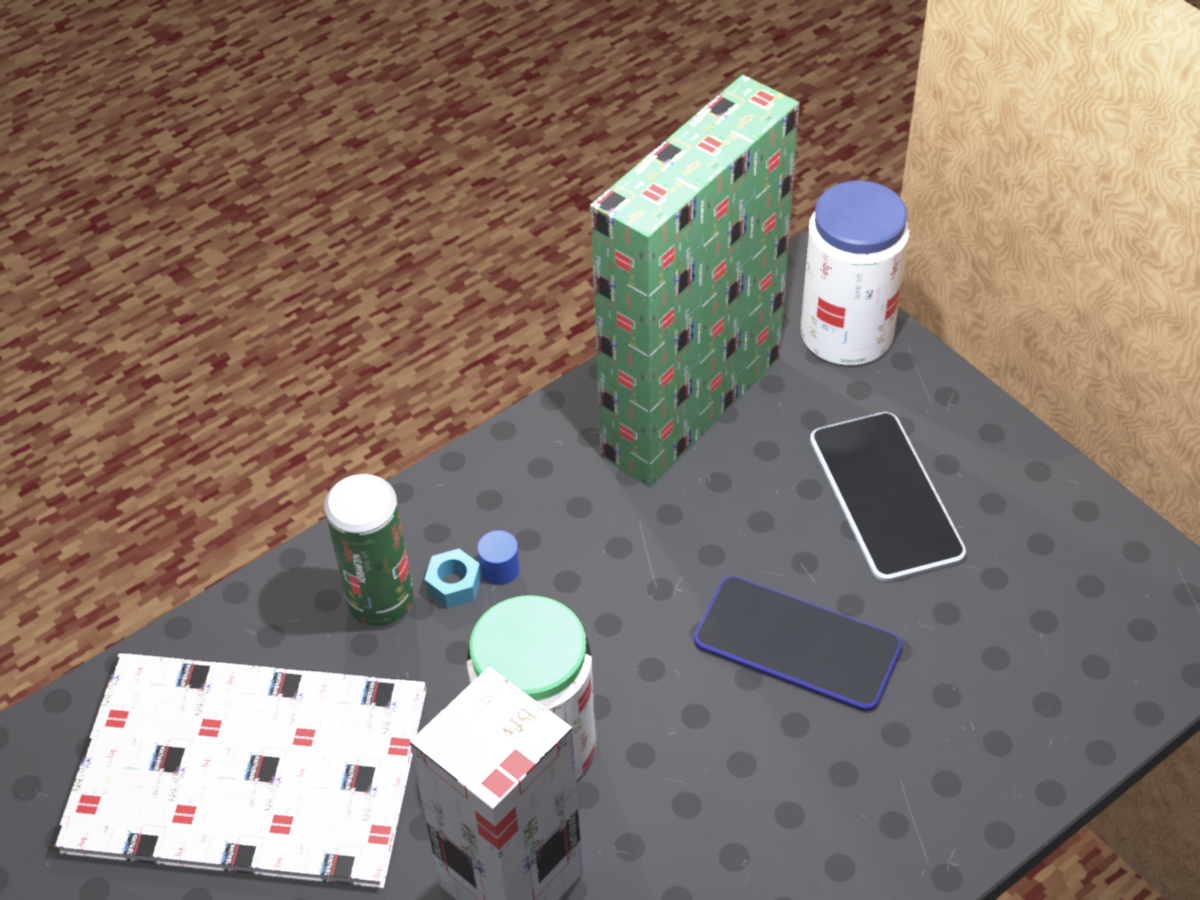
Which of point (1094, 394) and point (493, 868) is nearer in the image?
point (493, 868)

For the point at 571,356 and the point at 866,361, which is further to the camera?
the point at 571,356

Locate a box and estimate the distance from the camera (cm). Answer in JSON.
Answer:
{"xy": [692, 276], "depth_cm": 137.1}

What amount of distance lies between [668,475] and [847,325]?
0.201 metres

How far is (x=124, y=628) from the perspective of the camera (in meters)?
2.340

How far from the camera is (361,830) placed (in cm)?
130.3

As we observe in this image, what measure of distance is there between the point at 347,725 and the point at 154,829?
15.7cm

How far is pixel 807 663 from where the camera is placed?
4.546 ft

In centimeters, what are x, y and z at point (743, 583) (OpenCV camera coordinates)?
(11.3, 10.5, 143.4)

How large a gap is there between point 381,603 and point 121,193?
5.442ft

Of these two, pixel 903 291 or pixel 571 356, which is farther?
pixel 571 356

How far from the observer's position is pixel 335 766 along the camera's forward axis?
1336 millimetres

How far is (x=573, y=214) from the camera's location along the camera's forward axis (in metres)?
2.802

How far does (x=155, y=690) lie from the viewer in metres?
1.382

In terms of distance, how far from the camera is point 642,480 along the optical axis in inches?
59.32

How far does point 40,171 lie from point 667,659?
187.0 cm

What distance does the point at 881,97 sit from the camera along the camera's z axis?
2956 millimetres

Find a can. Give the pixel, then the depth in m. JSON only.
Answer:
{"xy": [370, 549], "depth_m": 1.343}

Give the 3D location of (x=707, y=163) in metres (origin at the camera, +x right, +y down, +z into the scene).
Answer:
(0.079, -0.210, 1.327)
